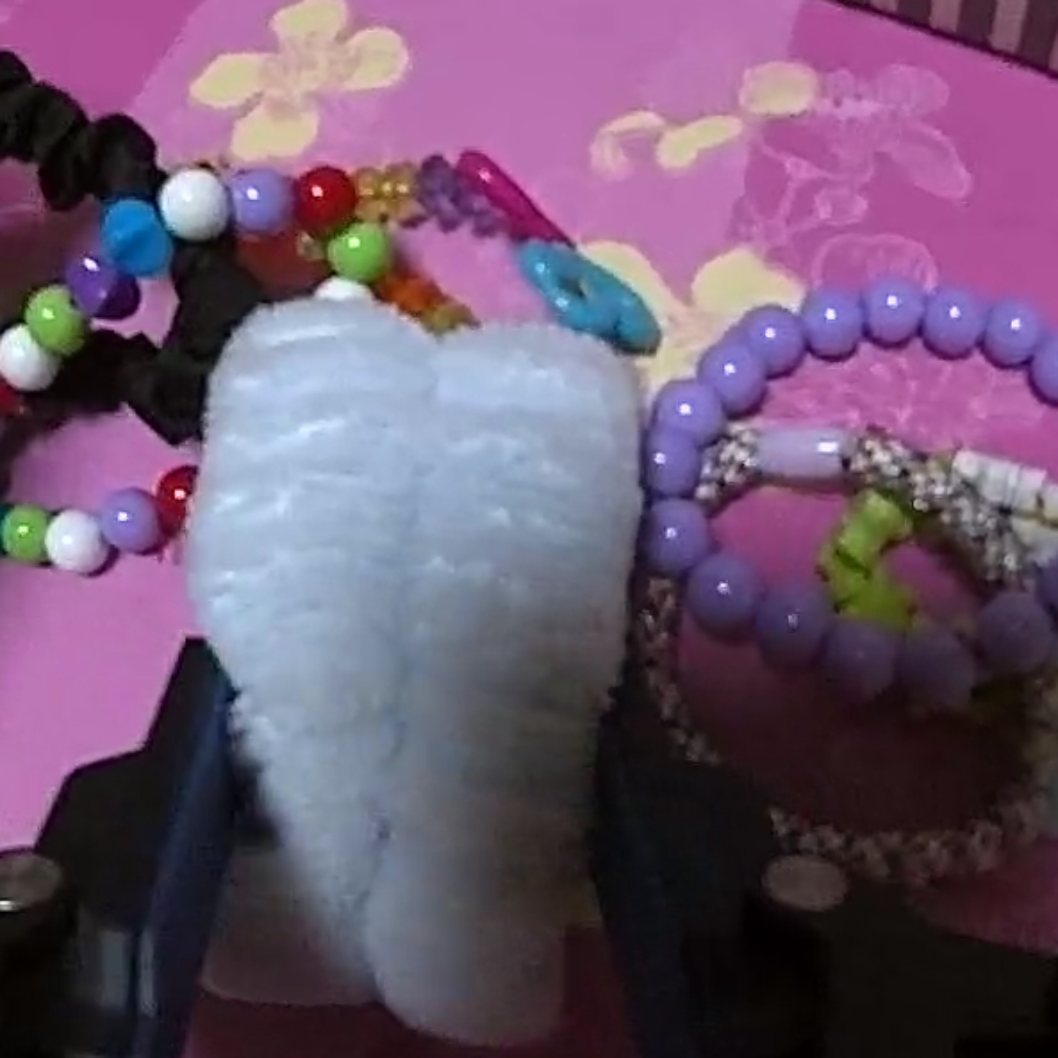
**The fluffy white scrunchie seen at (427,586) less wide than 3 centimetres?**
No

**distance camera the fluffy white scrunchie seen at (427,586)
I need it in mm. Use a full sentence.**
From where the picture was taken, the fluffy white scrunchie seen at (427,586) is about 108 millimetres away.

